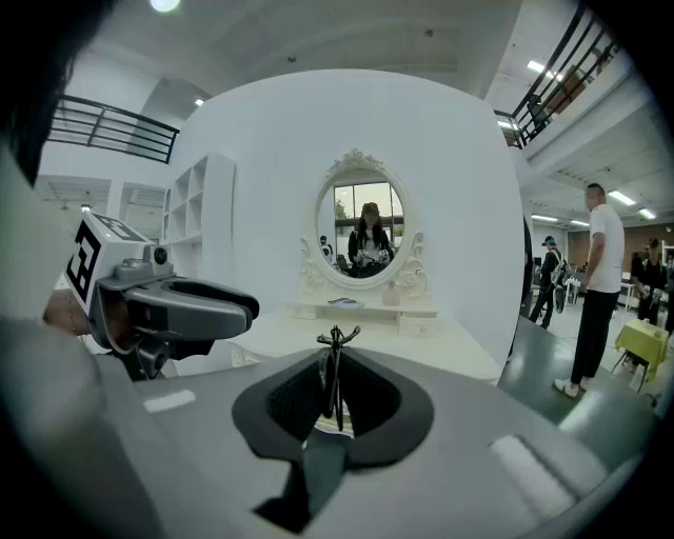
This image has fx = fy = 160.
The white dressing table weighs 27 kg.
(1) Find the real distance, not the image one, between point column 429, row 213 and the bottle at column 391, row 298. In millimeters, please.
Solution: 435
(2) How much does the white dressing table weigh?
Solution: 27 kg
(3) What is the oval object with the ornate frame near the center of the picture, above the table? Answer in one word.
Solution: Mirror
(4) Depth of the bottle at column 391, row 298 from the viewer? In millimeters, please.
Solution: 654
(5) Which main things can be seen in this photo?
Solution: There are two grippers, a marker cube, a white dressing table, an ornate mirror, white shelves, railings, ceiling lights, a yellow-green covered table and several people.
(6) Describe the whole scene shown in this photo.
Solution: A wide-angle view shows a gripper holding a dark, slender object in front of a white dressing table with an ornate oval mirror. A second gripper with a black-and-white marker cube is on the left, and a person is reflected in the mirror. On the right, several people stand in a large, open indoor space with railings above.
